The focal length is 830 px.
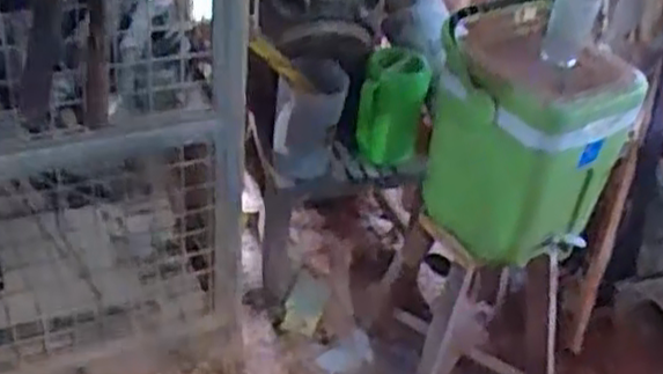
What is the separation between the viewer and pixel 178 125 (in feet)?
4.771

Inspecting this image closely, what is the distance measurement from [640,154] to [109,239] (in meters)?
1.254

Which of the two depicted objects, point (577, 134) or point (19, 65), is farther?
point (19, 65)

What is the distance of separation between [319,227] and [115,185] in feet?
2.486

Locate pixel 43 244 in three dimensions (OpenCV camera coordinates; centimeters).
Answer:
(-55.3, 11.1, 160.3)

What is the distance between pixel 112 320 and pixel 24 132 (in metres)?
0.438

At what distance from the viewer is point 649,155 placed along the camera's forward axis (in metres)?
2.004

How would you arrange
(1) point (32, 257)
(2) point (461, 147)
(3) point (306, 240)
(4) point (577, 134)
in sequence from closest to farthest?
(4) point (577, 134), (2) point (461, 147), (1) point (32, 257), (3) point (306, 240)

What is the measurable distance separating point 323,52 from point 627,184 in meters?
0.888

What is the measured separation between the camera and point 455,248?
1546 millimetres

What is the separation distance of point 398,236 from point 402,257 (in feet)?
0.771

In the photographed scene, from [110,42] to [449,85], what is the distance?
1.850 ft

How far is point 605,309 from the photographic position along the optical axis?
200.1cm

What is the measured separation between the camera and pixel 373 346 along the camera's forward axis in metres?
1.888

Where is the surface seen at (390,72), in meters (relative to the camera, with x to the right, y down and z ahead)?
(0.113, -0.220, 1.599)

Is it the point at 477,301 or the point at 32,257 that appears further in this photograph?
the point at 477,301

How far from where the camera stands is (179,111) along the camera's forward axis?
142.2 cm

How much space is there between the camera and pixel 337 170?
173.4cm

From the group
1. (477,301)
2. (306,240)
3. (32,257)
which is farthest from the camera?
(306,240)

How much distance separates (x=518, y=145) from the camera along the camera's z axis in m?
1.307

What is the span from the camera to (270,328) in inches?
74.93

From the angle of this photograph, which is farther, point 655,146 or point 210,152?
point 655,146

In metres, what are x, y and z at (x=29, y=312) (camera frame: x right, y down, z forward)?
(-0.574, 0.238, 1.587)
